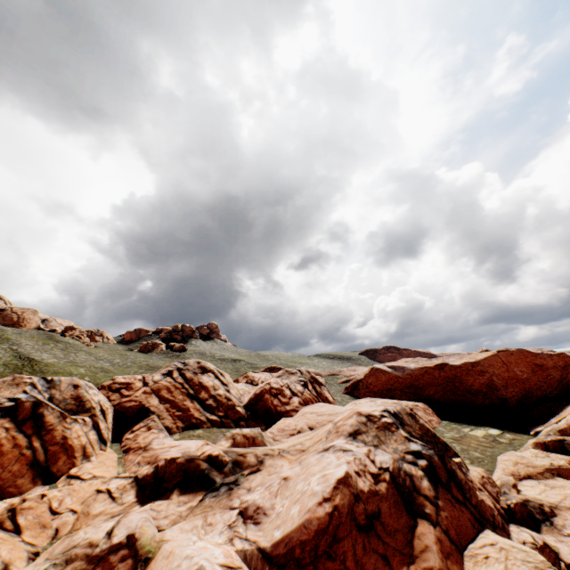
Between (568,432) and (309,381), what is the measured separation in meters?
27.3

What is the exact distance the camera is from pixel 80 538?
1388cm

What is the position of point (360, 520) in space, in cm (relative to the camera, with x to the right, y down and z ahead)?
(310, 969, 1173)

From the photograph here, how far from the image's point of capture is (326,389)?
43.8 meters

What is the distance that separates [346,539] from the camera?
11.0 m

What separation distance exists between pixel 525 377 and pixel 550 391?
19.4ft

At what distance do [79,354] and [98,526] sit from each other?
5571 cm

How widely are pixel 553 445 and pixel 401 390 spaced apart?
23.4 meters

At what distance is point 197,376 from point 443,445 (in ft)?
89.5

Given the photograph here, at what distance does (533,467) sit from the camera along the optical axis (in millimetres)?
21797

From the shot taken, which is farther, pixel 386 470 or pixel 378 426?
pixel 378 426

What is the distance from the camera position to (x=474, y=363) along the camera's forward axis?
4462 cm

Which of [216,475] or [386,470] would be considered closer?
[386,470]

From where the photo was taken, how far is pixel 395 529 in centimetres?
1226

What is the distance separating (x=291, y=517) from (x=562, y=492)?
61.8ft

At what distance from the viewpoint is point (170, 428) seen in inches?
1148

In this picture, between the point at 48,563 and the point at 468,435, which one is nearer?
the point at 48,563

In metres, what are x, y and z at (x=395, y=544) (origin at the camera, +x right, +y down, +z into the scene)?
(4.60, 10.78, 11.84)

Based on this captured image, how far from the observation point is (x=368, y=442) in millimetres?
16984

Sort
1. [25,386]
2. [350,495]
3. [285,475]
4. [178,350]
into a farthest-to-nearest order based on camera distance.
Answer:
[178,350] → [25,386] → [285,475] → [350,495]

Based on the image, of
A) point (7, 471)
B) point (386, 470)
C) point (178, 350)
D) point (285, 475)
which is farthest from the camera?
point (178, 350)

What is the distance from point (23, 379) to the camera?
22.9 metres

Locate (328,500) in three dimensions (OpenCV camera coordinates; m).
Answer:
(1.79, 8.89, 11.78)
